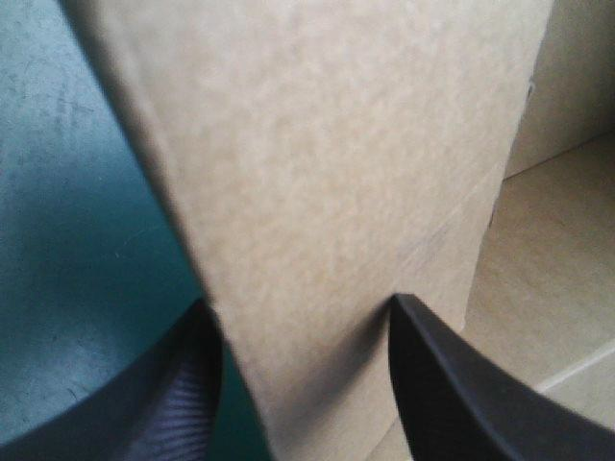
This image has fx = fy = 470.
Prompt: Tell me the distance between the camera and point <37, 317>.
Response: 10.4 inches.

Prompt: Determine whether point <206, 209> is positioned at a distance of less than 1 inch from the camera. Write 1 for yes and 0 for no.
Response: 0

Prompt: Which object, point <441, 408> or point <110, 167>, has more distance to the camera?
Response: Point <110, 167>.

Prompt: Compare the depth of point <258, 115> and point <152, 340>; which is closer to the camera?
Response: Point <258, 115>.

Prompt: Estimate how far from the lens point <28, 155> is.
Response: 10.8 inches.

